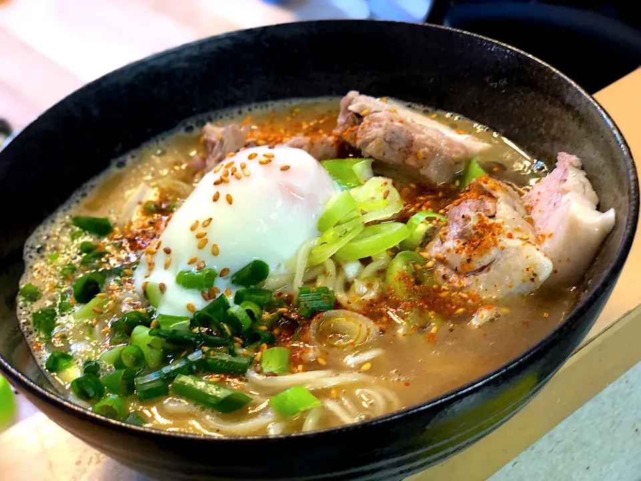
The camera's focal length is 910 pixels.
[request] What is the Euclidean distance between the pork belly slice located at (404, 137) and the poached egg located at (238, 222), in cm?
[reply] 5.8 centimeters
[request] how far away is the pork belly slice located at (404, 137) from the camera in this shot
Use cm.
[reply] 27.2 centimeters
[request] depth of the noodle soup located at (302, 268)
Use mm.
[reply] 249 millimeters
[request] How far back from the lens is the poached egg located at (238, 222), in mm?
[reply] 253 millimeters
